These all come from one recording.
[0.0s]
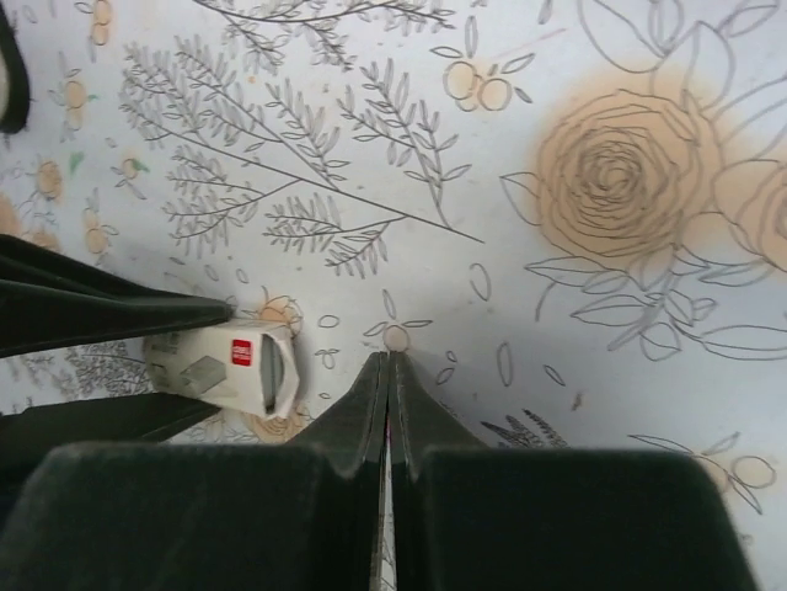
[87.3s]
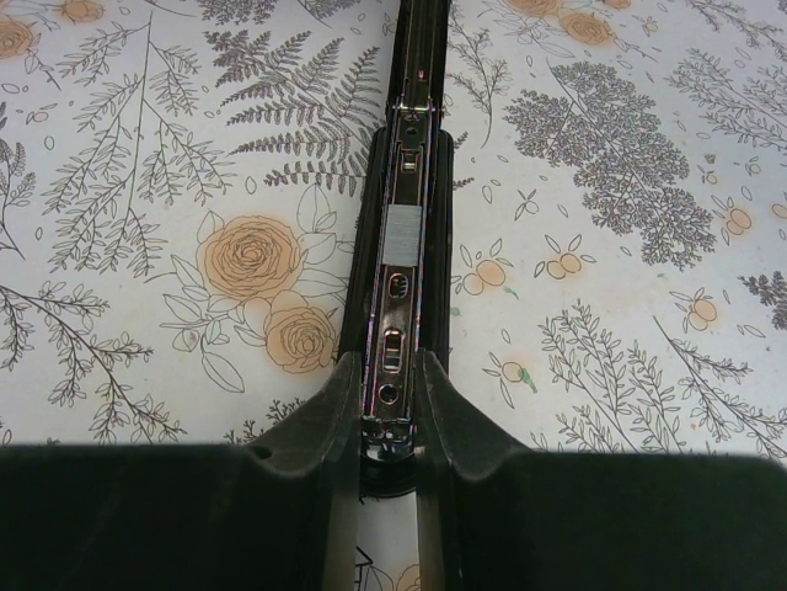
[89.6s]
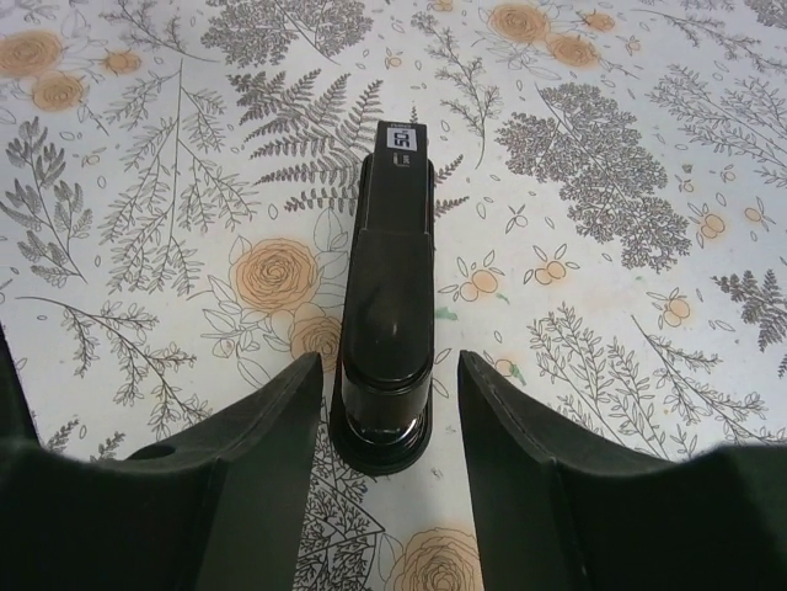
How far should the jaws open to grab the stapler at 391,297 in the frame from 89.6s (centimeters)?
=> It measures about 2.7 centimeters.
